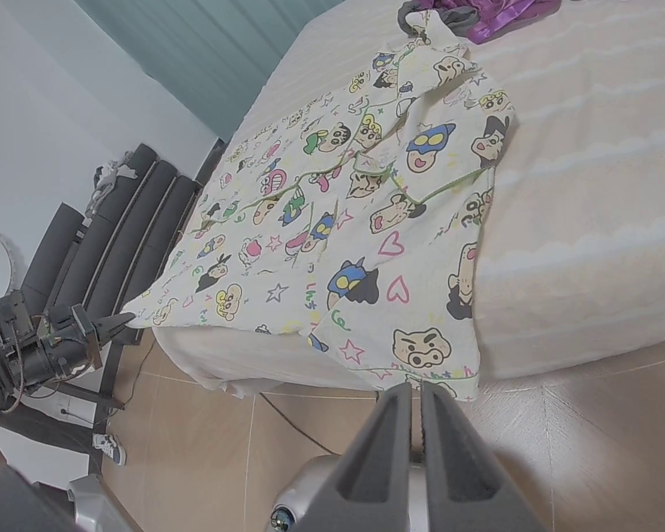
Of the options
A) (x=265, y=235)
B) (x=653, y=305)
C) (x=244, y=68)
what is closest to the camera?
(x=653, y=305)

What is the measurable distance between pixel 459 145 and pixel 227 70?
7.267 ft

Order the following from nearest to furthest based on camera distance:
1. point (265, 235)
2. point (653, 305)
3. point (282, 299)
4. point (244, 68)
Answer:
point (653, 305)
point (282, 299)
point (265, 235)
point (244, 68)

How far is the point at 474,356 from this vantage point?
0.743 ft

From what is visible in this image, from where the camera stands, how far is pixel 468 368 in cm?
23.3

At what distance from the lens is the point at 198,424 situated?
3.487 feet

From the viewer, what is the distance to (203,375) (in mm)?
599

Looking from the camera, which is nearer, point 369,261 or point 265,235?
point 369,261

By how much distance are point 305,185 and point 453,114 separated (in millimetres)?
200

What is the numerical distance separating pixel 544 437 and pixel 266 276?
545mm

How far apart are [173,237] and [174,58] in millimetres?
1241

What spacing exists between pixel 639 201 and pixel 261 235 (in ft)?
1.355

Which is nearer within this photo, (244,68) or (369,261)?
(369,261)

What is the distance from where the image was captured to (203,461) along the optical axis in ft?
3.159

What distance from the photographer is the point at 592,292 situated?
16.1cm

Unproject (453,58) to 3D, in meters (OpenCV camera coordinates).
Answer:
(0.137, -0.253, 0.288)

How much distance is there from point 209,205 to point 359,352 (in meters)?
0.482

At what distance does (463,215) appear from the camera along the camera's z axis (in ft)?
0.707

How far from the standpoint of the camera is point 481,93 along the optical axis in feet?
0.882

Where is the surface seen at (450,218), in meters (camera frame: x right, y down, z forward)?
(0.094, -0.037, 0.223)

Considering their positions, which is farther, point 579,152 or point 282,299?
point 282,299

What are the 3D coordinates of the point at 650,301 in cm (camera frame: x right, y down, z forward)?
(23.5, 3.6, 14.3)

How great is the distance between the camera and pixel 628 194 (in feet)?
0.463
